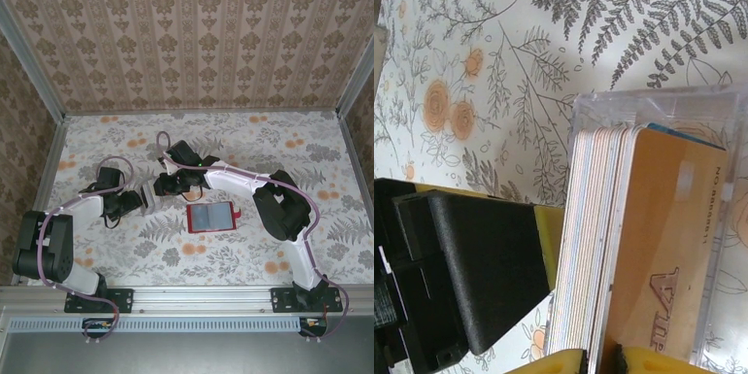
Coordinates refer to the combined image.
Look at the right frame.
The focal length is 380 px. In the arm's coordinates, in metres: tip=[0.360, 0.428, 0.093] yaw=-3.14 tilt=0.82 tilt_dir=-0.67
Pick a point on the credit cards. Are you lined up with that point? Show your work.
Credit cards: pixel (589, 240)
Where the gripper would land if it went straight down: (602, 364)
Offset right in the picture ≈ -0.001 m
Offset up in the picture ≈ 0.031 m
Picture right, in the arm's axes = (cos(yaw), sin(yaw)) = (cos(-3.14), sin(-3.14)) = (-1.000, -0.002)
Picture up, in the arm's axes = (-sin(yaw), cos(yaw)) = (0.002, -1.000)
Move = offset right × picture right + offset up × picture up = -0.001 × (-1.000, -0.002) + 0.031 × (0.002, -1.000) = (0.001, -0.031) m
Goal = tip + move = (0.360, 0.428) + (0.001, -0.031) = (0.361, 0.397) m
Distance to move = √(0.001² + (-0.031)²) = 0.031 m
Lined up (within 0.02 m)? 0.031 ≥ 0.02, so no
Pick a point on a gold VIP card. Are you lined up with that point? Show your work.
Gold VIP card: pixel (667, 250)
Where the gripper would land if it went straight down: (602, 364)
Offset right in the picture ≈ 0.007 m
Offset up in the picture ≈ 0.028 m
Picture right, in the arm's axes = (cos(yaw), sin(yaw)) = (cos(-3.14), sin(-3.14)) = (-1.000, -0.002)
Picture up, in the arm's axes = (-sin(yaw), cos(yaw)) = (0.002, -1.000)
Move = offset right × picture right + offset up × picture up = 0.007 × (-1.000, -0.002) + 0.028 × (0.002, -1.000) = (-0.007, -0.028) m
Goal = tip + move = (0.360, 0.428) + (-0.007, -0.028) = (0.353, 0.400) m
Distance to move = √((-0.007)² + (-0.028)²) = 0.029 m
Lined up (within 0.02 m)? 0.029 ≥ 0.02, so no
